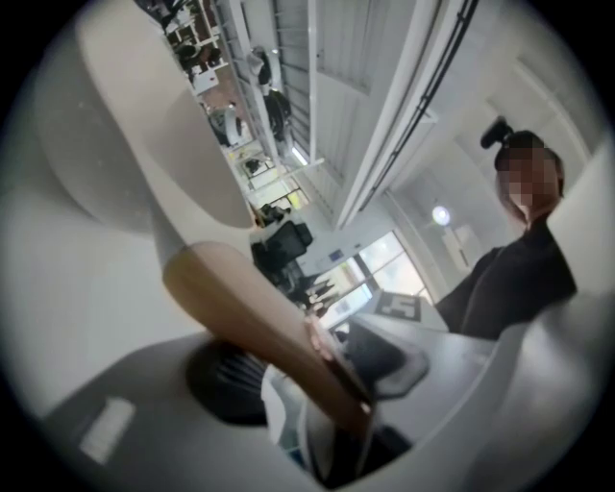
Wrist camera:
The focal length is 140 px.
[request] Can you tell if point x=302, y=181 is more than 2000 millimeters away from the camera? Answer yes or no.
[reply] Yes
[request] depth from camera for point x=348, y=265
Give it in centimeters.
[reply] Point x=348, y=265 sits about 464.9 centimeters away.
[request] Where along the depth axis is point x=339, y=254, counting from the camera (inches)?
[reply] The camera is 181.6 inches from point x=339, y=254.
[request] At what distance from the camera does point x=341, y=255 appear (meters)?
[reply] It's about 4.610 meters away.
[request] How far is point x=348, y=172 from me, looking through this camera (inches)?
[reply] The depth is 92.0 inches.
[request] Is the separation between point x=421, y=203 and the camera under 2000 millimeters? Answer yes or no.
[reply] No
